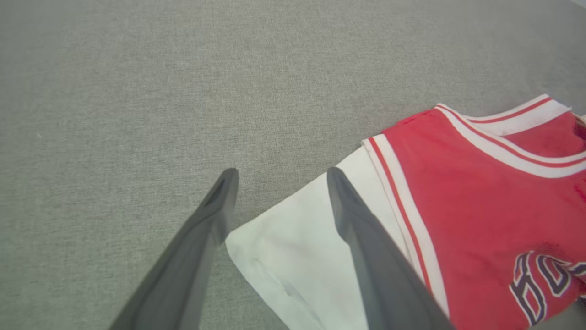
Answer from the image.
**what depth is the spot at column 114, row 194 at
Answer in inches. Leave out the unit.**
6.1

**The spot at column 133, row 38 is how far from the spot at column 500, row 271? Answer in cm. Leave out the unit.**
37.1

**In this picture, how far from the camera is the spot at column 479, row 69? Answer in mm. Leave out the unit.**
244

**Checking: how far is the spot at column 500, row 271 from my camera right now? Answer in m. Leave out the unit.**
0.153

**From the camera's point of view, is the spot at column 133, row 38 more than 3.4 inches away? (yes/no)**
yes

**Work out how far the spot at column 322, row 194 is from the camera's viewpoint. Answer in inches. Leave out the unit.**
6.7

